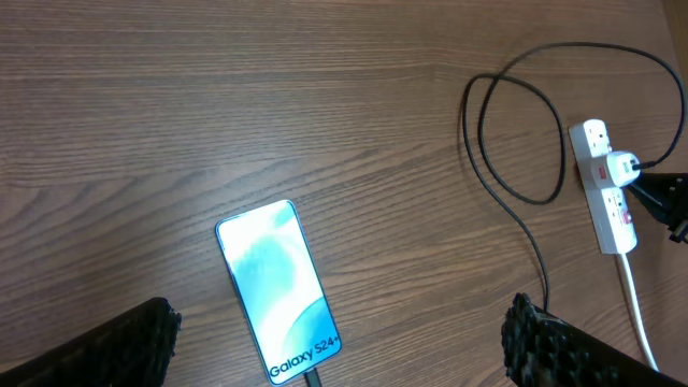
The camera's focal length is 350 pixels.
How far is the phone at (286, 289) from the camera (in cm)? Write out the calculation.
Physical size ≈ 7.3 cm
Edges: (243, 305), (319, 278)
Size in the image = √((319 - 243)² + (305 - 278)²) = 81 px
Depth = focal length · physical size / size in the image = 350 · 7.3 / 81 = 31.5 cm
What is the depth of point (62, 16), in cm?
29.3
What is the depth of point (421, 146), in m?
0.425
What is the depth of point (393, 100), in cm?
41.8
